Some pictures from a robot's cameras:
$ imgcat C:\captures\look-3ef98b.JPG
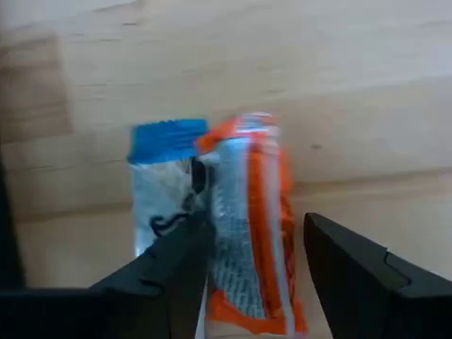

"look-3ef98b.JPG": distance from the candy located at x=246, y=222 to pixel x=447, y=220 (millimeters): 72
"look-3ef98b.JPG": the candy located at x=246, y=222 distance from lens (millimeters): 88
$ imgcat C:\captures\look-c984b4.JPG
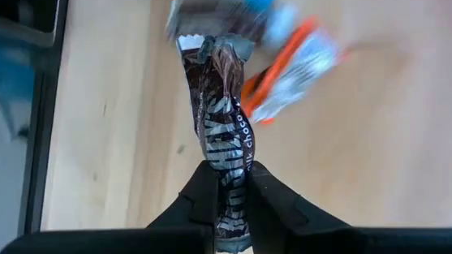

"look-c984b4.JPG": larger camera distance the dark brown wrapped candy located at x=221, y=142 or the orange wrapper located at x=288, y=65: orange wrapper
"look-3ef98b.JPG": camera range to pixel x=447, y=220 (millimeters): 103
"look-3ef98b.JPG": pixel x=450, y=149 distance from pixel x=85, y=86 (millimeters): 133
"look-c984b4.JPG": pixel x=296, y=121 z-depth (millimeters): 163
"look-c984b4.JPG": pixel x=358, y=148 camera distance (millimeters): 158
